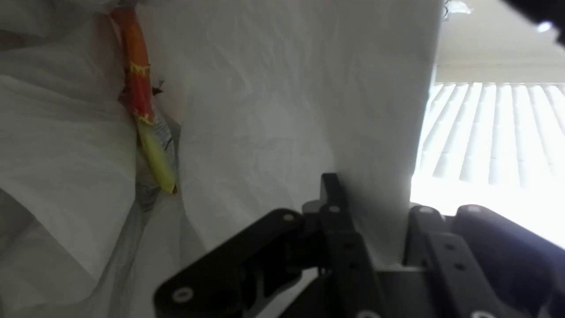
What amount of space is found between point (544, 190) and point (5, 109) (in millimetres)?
639

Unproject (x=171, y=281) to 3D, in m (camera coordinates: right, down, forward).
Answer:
(-0.031, 0.033, 0.088)

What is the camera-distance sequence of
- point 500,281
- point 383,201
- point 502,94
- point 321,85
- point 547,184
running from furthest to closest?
point 502,94
point 547,184
point 321,85
point 383,201
point 500,281

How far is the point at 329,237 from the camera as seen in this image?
0.101 m

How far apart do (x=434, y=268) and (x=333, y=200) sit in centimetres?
5.3

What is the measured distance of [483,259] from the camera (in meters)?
0.105

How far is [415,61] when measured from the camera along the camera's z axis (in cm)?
12.7

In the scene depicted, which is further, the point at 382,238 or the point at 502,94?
the point at 502,94

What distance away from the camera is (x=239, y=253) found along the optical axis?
0.098m

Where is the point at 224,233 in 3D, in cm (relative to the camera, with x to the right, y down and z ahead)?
(-4.3, 5.3, 23.5)

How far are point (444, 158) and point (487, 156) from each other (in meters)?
0.076

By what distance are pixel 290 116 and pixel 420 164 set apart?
0.493 meters

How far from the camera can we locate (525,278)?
0.315 feet

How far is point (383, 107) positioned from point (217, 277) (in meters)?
0.095

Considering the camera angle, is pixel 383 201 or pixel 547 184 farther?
pixel 547 184

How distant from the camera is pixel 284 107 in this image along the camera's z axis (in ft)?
0.662

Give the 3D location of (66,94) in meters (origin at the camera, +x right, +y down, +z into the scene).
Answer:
(-0.134, -0.041, 0.200)

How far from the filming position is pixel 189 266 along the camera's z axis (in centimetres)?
9.4

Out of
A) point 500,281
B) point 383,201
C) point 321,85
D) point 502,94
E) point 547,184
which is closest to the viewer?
point 500,281

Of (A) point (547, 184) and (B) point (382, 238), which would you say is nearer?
(B) point (382, 238)

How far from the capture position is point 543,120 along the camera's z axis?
73.0cm

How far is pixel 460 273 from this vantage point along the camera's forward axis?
8.3 centimetres

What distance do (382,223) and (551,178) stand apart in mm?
557
